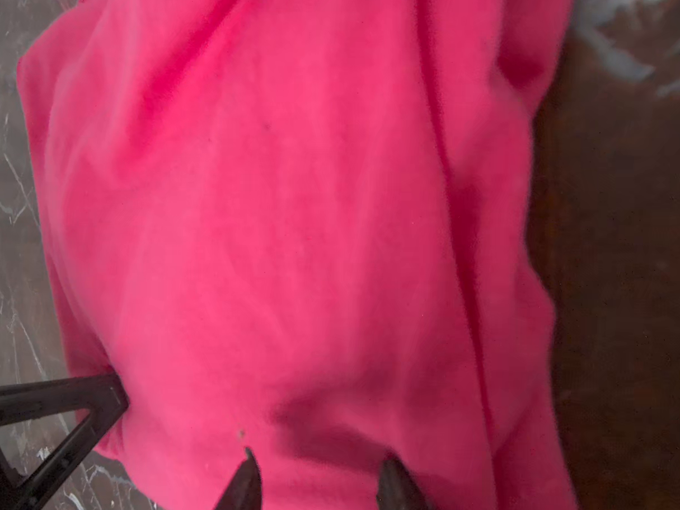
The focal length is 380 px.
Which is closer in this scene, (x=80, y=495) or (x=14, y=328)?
(x=80, y=495)

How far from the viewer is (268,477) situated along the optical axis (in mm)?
112

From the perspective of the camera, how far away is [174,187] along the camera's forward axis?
0.12 metres

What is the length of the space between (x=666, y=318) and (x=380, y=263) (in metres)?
0.05

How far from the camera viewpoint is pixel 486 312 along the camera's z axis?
7.7cm

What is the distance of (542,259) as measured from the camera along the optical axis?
8.2cm

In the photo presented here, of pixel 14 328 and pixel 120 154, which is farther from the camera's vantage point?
pixel 14 328

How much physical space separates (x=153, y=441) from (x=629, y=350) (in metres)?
0.17

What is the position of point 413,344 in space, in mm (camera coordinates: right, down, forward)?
(15, 18, 82)

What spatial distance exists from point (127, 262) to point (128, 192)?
0.03 metres

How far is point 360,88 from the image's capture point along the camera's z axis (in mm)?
82

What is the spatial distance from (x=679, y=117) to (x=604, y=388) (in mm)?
48

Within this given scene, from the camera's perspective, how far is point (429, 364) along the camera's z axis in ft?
0.26

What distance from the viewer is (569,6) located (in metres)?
0.08

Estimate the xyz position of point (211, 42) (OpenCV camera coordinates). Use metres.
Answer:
(-0.035, -0.053, 0.101)

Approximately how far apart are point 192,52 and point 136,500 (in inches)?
8.47

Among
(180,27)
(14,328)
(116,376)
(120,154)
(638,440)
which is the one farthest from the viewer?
(14,328)

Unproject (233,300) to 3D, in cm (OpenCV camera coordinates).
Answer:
(-3.2, 1.3, 10.9)

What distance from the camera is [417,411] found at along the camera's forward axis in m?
0.08

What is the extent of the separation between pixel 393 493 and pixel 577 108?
8.2 centimetres

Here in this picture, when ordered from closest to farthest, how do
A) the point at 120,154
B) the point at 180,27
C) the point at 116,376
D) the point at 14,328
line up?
the point at 180,27, the point at 120,154, the point at 116,376, the point at 14,328

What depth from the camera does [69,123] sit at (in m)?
0.15

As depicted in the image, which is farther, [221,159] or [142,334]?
[142,334]
